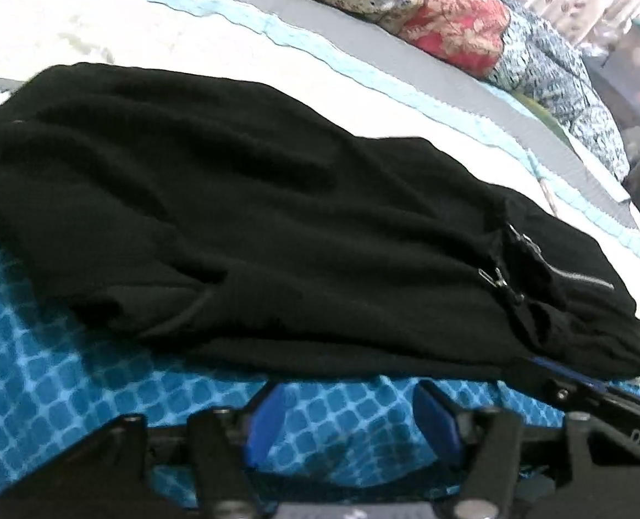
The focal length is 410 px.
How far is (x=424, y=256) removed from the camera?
0.855 ft

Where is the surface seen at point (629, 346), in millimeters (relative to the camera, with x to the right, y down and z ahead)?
(289, 76, 297)

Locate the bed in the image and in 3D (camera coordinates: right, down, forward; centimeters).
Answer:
[42,372], at (-10.7, 3.9, 12.4)

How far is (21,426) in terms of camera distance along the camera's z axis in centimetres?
11.8

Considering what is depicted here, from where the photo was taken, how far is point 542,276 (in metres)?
0.288

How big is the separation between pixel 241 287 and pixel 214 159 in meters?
0.085

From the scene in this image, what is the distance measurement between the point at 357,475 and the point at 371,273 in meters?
0.111

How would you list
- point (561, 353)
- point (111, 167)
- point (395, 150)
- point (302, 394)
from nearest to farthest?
point (111, 167), point (302, 394), point (561, 353), point (395, 150)

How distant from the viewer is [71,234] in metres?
0.123

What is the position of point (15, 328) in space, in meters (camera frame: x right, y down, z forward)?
(-0.122, 0.024, 0.128)

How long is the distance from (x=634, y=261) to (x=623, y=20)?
4.003 feet

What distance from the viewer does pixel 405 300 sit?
0.232 metres

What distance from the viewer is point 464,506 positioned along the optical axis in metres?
0.056

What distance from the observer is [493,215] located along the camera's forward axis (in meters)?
0.341

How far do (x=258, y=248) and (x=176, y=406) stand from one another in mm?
82

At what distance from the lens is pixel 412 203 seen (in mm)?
288

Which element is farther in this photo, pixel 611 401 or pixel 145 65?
pixel 145 65

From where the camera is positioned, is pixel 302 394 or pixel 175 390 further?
pixel 302 394
